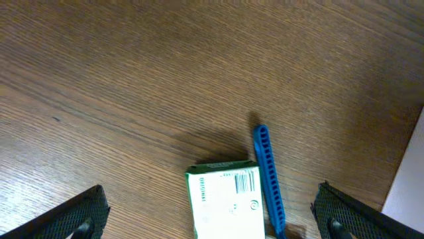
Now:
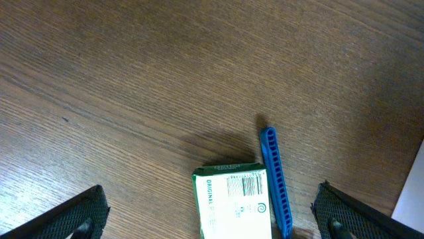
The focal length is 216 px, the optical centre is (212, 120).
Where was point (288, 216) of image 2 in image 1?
[281, 213]
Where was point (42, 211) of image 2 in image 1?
[33, 212]
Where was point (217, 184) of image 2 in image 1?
[210, 182]
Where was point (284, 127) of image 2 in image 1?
[276, 124]
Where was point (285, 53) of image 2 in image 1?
[277, 51]
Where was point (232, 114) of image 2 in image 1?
[225, 112]
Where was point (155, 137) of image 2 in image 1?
[147, 135]
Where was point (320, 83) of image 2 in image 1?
[311, 80]
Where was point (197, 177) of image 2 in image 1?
[190, 175]
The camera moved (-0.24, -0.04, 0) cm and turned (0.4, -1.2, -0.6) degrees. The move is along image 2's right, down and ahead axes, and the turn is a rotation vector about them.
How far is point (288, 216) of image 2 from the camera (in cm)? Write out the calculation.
Match in image 1: (281, 213)
Lens distortion: small
Without the rotation = (281, 213) rotated by (-0.4, 1.2, 0.6) degrees = (285, 216)
Parallax in x = 285 - 288 = -3 px, too small to triangulate
Estimated depth ≈ 17.6 cm
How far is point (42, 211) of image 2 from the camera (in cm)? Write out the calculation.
Match in image 1: (33, 212)
Lens distortion: small
Without the rotation = (33, 212) rotated by (-0.4, 1.2, 0.6) degrees = (39, 210)
Parallax in x = 39 - 42 = -3 px, too small to triangulate
Estimated depth ≈ 18.2 cm
